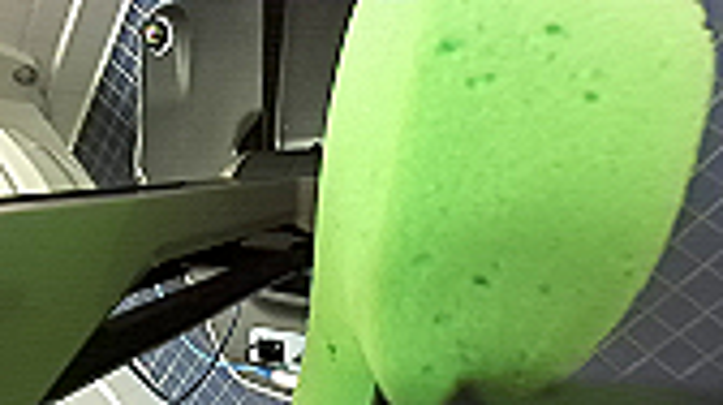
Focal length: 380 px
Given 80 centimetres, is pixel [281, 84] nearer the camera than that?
yes
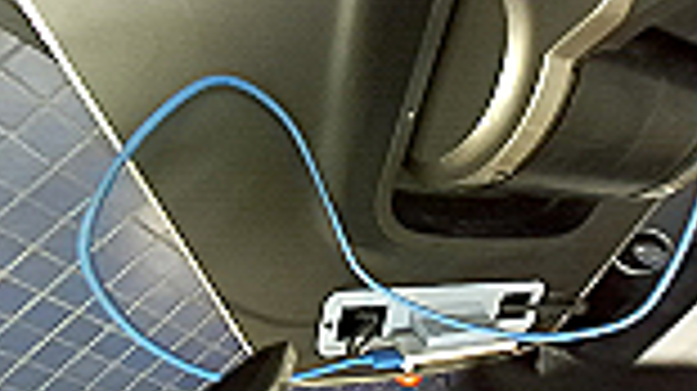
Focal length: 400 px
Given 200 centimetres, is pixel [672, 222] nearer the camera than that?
yes
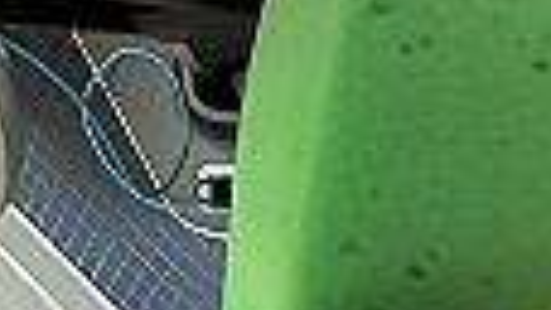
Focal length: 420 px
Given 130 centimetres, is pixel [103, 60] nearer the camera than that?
yes
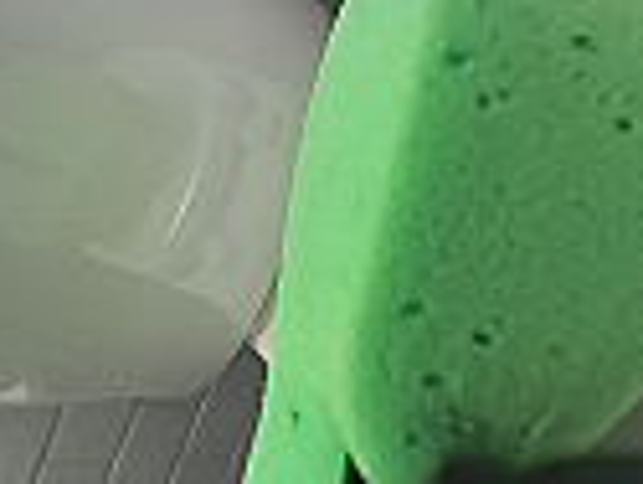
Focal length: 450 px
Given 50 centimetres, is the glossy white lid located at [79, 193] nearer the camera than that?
yes
